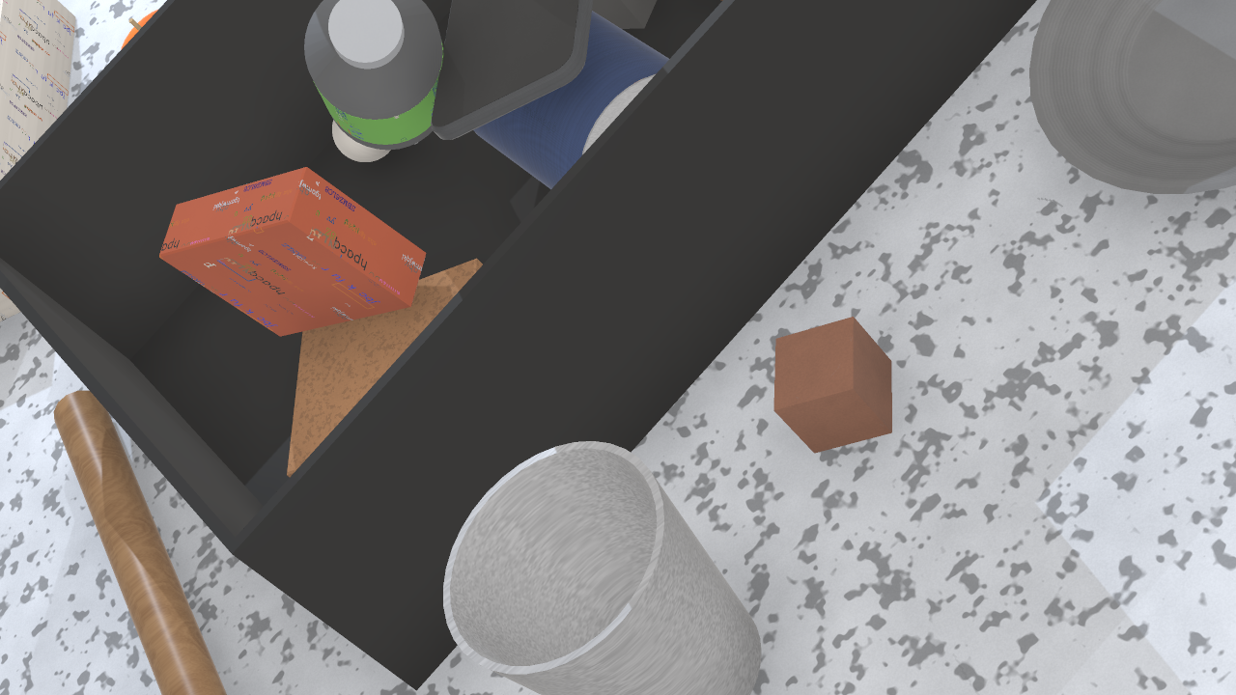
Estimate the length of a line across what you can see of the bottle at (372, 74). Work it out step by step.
True size ≈ 5.3 cm
Edge pixels: (311, 74), (438, 74)
Size in the image = 438 - 311 = 127 px
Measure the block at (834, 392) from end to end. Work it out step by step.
True size ≈ 4.6 cm
Edge pixels: (817, 326), (848, 443)
Size in the image = √((848 - 817)² + (443 - 326)²) = 121 px
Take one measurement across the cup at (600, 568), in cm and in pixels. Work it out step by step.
True size ≈ 9.7 cm
Edge pixels: (446, 568), (716, 568)
Size in the image = 716 - 446 = 270 px
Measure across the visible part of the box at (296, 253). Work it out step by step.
True size ≈ 9.1 cm
Edge pixels: (207, 195), (386, 312)
Size in the image = √((386 - 207)² + (312 - 195)²) = 214 px
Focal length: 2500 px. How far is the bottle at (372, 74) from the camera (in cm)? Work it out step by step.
Distance = focal length · true size / size in the image = 2500 · 5.3 / 127 = 104.3 cm
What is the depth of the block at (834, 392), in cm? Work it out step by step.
Distance = focal length · true size / size in the image = 2500 · 4.6 / 121 = 95.0 cm
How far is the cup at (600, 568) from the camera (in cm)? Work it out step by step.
Distance = focal length · true size / size in the image = 2500 · 9.7 / 270 = 89.8 cm
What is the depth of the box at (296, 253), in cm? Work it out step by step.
Distance = focal length · true size / size in the image = 2500 · 9.1 / 214 = 106.3 cm
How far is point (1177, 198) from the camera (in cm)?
93.5
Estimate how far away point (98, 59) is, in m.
1.384
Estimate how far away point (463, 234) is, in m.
1.136
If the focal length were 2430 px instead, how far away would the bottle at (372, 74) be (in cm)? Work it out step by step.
Distance = focal length · true size / size in the image = 2430 · 5.3 / 127 = 101.4 cm
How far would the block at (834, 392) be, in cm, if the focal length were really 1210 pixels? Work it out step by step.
Distance = focal length · true size / size in the image = 1210 · 4.6 / 121 = 46.0 cm
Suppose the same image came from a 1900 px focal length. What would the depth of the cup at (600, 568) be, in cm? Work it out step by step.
Distance = focal length · true size / size in the image = 1900 · 9.7 / 270 = 68.3 cm
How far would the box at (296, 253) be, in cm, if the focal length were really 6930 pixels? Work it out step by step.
Distance = focal length · true size / size in the image = 6930 · 9.1 / 214 = 294.7 cm
